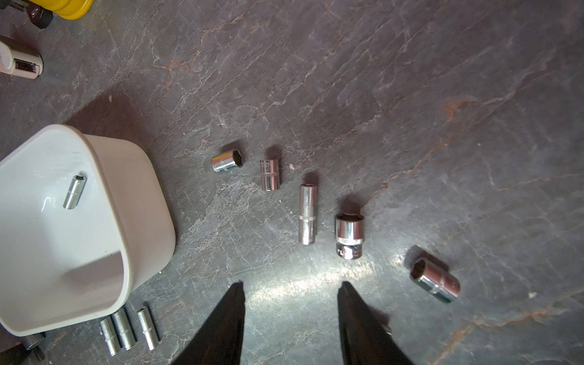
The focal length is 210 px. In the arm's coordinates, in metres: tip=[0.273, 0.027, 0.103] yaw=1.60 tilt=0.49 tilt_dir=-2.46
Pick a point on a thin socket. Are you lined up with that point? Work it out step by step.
Thin socket: at (307, 217)
Where the gripper would land: (322, 230)
Gap right in the picture ≈ -0.011 m
Gap up in the picture ≈ 0.014 m
Picture right, in the arm's axes = (cos(yaw), sin(yaw)) = (cos(1.60), sin(1.60)) = (-0.029, 1.000)
Picture up, in the arm's axes = (-sin(yaw), cos(yaw)) = (-1.000, -0.029)
Move = gap right × picture right + gap up × picture up = -0.011 × (-0.029, 1.000) + 0.014 × (-1.000, -0.029) = (-0.014, -0.011) m
Goal = tip + move = (0.273, 0.027) + (-0.014, -0.011) = (0.259, 0.016) m
Distance to move = √((-0.014)² + (-0.011)²) = 0.018 m
Lined up (within 0.02 m)? 0.018 < 0.02, so yes
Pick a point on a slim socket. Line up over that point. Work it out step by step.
Slim socket: at (147, 325)
Where the gripper would land: (322, 230)
Gap right in the picture ≈ -0.210 m
Gap up in the picture ≈ -0.130 m
Picture right, in the arm's axes = (cos(yaw), sin(yaw)) = (cos(1.60), sin(1.60)) = (-0.029, 1.000)
Picture up, in the arm's axes = (-sin(yaw), cos(yaw)) = (-1.000, -0.029)
Move = gap right × picture right + gap up × picture up = -0.210 × (-0.029, 1.000) + (-0.130) × (-1.000, -0.029) = (0.136, -0.206) m
Goal = tip + move = (0.273, 0.027) + (0.136, -0.206) = (0.409, -0.179) m
Distance to move = √(0.136² + (-0.206)²) = 0.247 m
Lined up before the move (within 0.02 m)? 0.247 ≥ 0.02, so no
